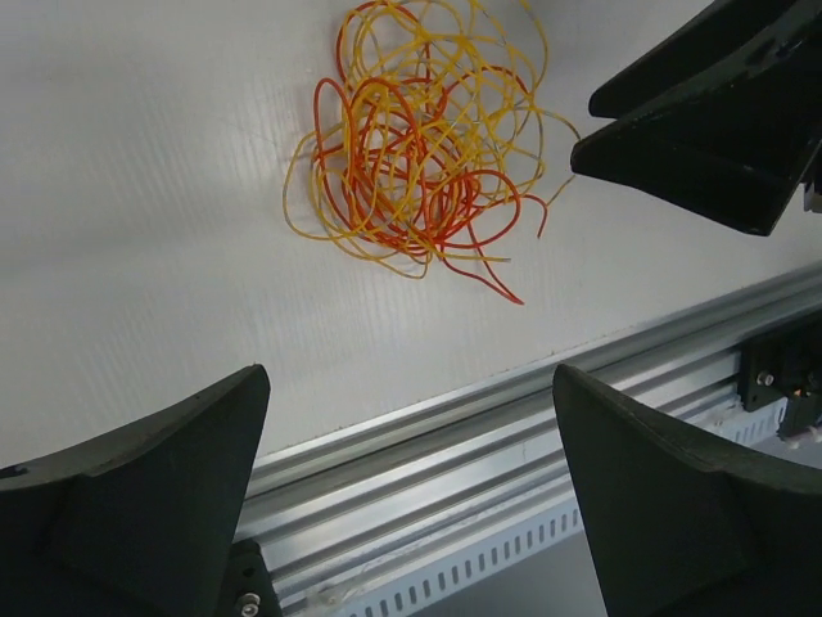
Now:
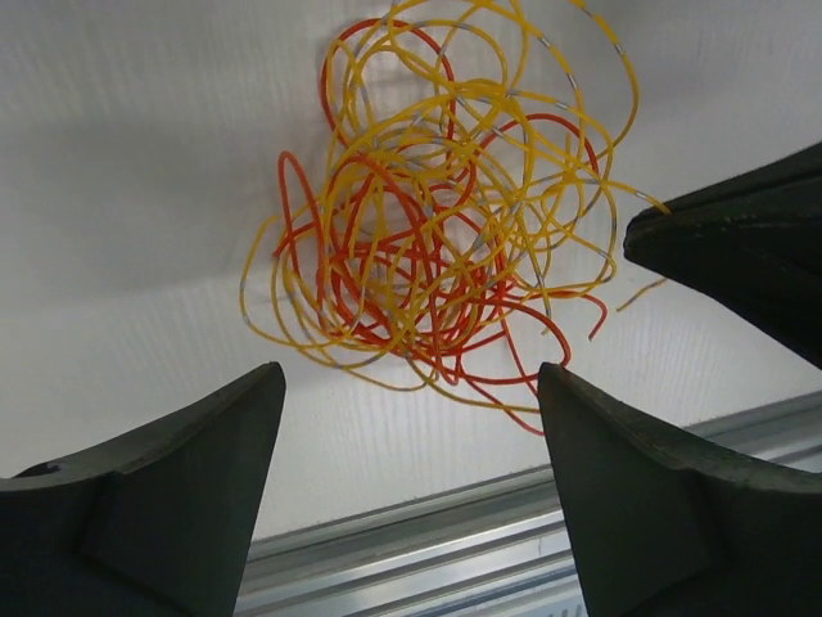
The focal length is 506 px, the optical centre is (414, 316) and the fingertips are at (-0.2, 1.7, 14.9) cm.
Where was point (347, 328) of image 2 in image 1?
[364, 223]
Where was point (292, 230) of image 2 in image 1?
[323, 142]
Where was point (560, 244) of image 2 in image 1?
[505, 155]
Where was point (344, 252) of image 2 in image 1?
[361, 157]
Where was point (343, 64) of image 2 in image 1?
[356, 26]
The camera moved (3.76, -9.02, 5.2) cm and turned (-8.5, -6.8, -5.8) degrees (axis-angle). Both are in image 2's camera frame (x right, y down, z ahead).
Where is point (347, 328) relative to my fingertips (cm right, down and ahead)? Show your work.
Match in image 1: (364, 223)
Lens distortion: small
Without the rotation = (364, 223) rotated by (8.5, 6.8, 5.8) degrees = (437, 141)
Parallax in y = 141 - 328 = -187 px
Pixels from centre = 141 - 316 = -175 px
Depth = (focal length * move down - pixels from centre * move ahead) / parallax = (506 * (-9.02) - (-175) * 5.2) / (-187) = (-4564.12 - (-910)) / (-187) = -3654.12 / (-187) = 19.5 cm
Right of the camera = (x - centre x) * depth / focal length = (347 - 414) * 19.5 / 506 = -2.6 cm
Down from the camera = (y - centre y) * depth / focal length = (328 - 316) * 19.5 / 506 = 0.5 cm
From the fingertips = (right, down, depth) - fingertips = (-2.6, 0.5, 19.5) - (-0.2, 1.7, 14.9) = (-2.4, -1.2, 4.6) cm
Between the fingers? no
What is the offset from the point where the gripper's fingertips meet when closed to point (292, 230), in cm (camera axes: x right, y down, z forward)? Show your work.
Match in image 1: (323, 142)
Lens distortion: small
Without the rotation = (323, 142) rotated by (8.5, 6.8, 5.8) degrees = (403, 50)
Parallax in y = 50 - 230 = -180 px
Pixels from centre = 50 - 316 = -266 px
Depth = (focal length * move down - pixels from centre * move ahead) / parallax = (506 * (-9.02) - (-266) * 5.2) / (-180) = (-4564.12 - (-1383.2)) / (-180) = -3180.92 / (-180) = 17.7 cm
Right of the camera = (x - centre x) * depth / focal length = (292 - 414) * 17.7 / 506 = -4.3 cm
Down from the camera = (y - centre y) * depth / focal length = (230 - 316) * 17.7 / 506 = -3.0 cm
From the fingertips = (right, down, depth) - fingertips = (-4.3, -3.0, 17.7) - (-0.2, 1.7, 14.9) = (-4.1, -4.7, 2.8) cm
Between the fingers? no
